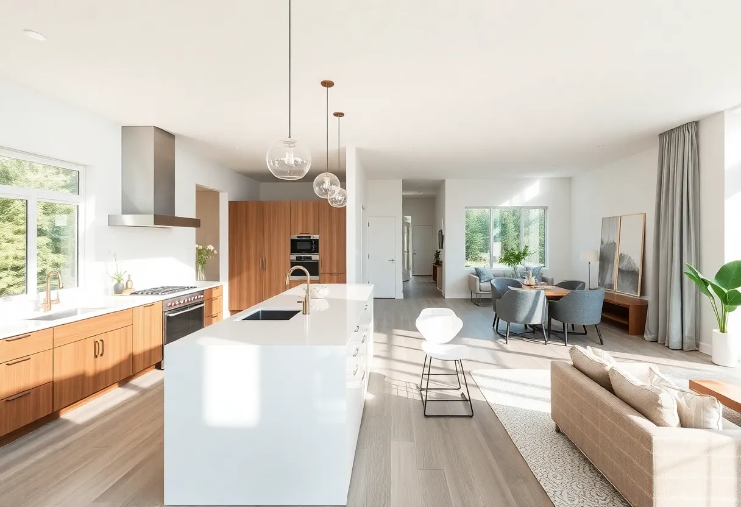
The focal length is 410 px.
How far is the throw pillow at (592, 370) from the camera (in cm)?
255.3
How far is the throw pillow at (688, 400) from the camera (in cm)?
195.0
